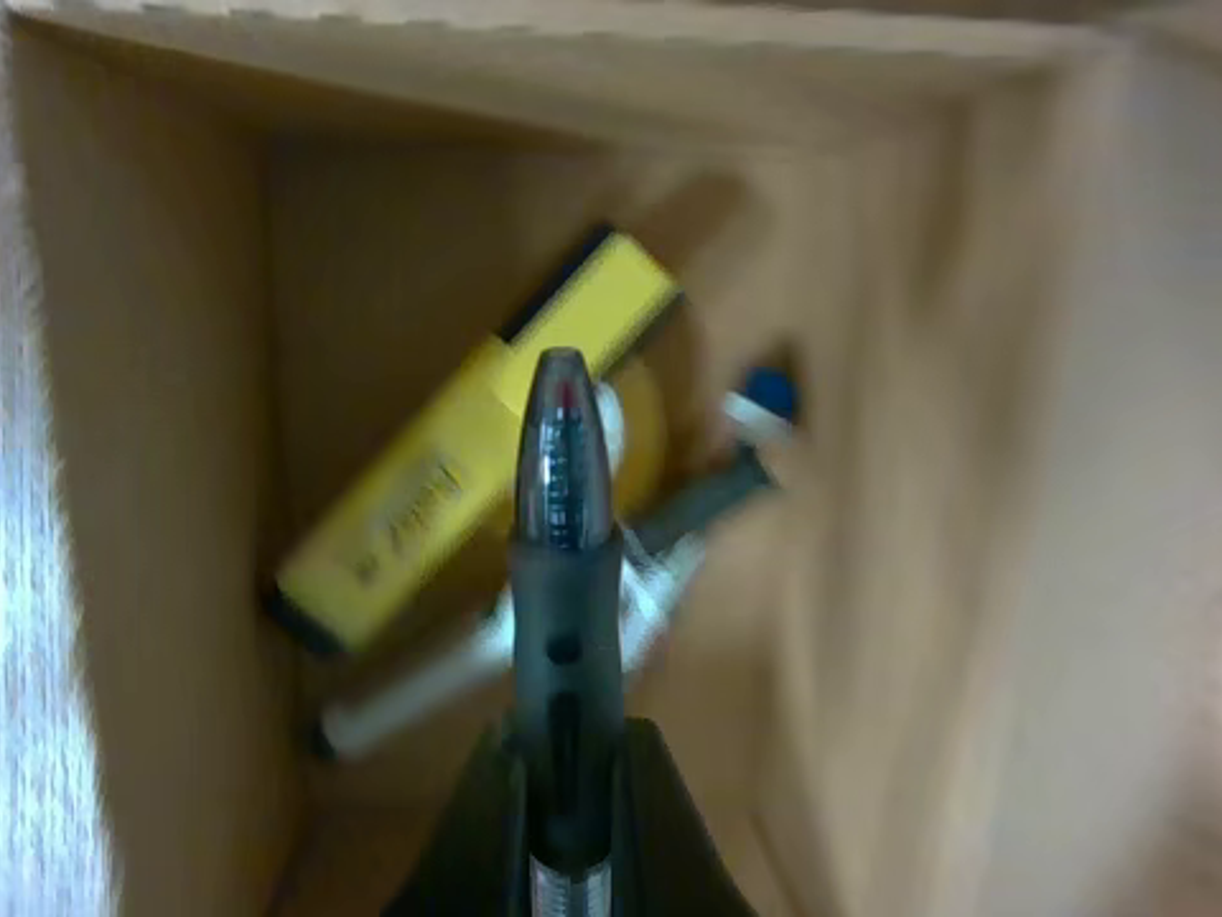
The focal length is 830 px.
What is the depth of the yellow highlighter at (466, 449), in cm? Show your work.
Actual size ≈ 11.6 cm
Edge pixels: (296, 635), (646, 255)
Size in pixels = √((646 − 296)² + (635 − 255)²) = 517 px
Distance from the camera = focal length × actual size / size in pixels = 830 × 11.6 / 517 = 18.6 cm
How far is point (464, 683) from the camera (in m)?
0.223
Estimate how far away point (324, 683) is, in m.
0.224
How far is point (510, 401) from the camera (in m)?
0.179
